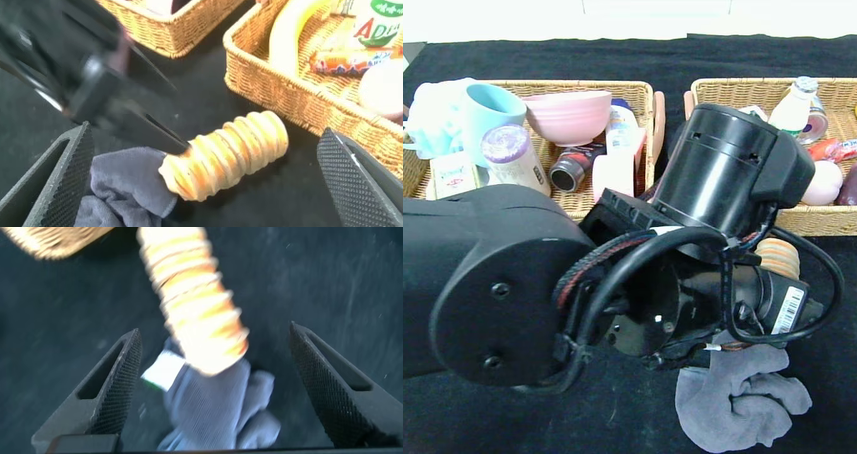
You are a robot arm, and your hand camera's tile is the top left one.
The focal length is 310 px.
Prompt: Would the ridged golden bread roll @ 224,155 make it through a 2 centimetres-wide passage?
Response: nope

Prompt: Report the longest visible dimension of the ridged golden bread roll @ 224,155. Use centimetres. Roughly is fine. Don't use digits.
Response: fourteen centimetres

